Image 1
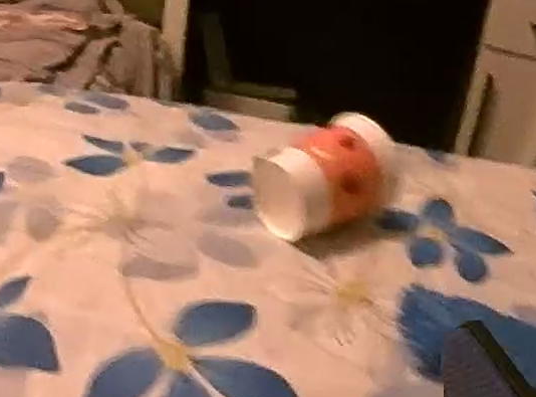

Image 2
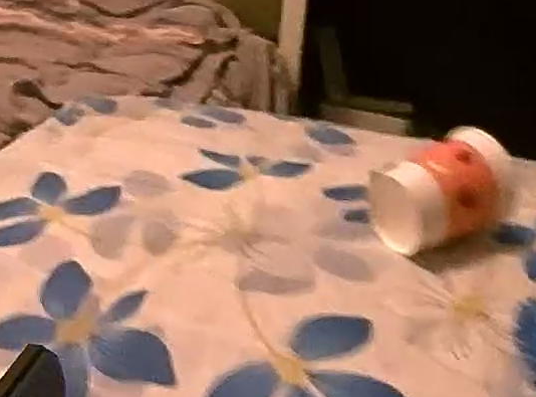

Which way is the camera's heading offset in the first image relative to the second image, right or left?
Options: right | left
right
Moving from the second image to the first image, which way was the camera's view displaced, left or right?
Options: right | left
right
